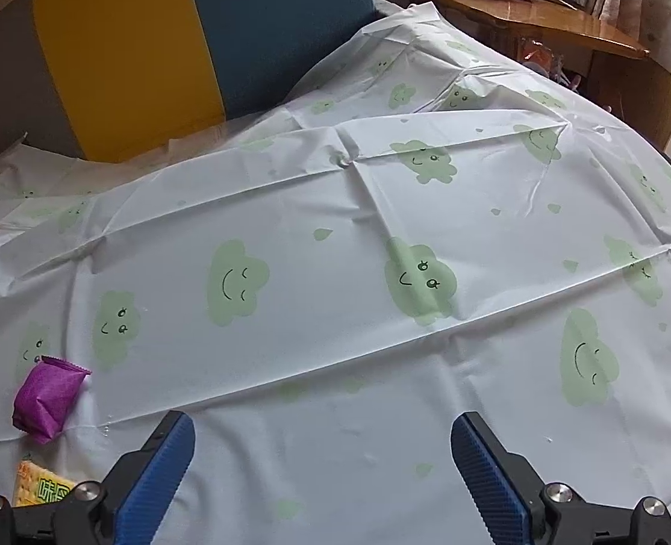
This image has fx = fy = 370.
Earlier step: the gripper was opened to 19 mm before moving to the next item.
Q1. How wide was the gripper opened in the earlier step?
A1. The gripper was opened to 19 mm.

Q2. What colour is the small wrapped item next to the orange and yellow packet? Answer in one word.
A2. Purple

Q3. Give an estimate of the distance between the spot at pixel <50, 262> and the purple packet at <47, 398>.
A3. 0.157 m

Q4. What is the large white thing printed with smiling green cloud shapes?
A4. A sheet or cloth cover

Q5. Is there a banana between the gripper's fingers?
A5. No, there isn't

